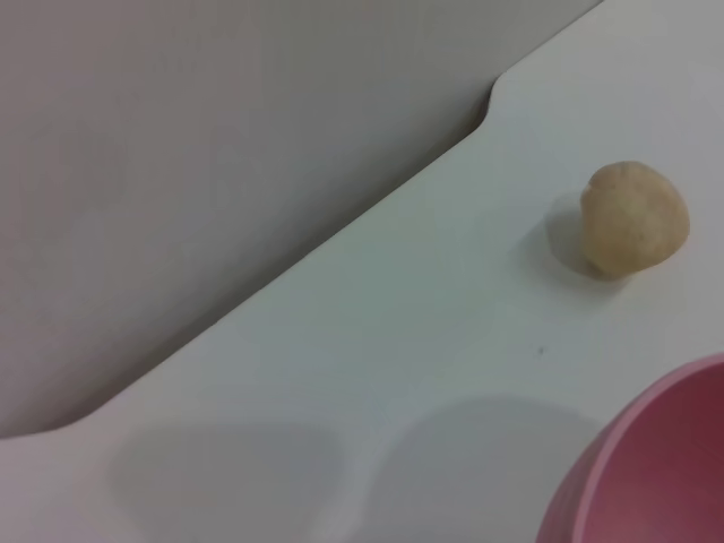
Taking depth into account, what's the distance between the spot at (654, 234) and the spot at (290, 70)?

Around 0.205 m

Does the camera see the spot at (561, 337) from a shorter distance than the spot at (66, 218)? Return a boolean.

False

is the spot at (372, 519) behind the spot at (372, 231) depth-wise
Return a boolean.

False

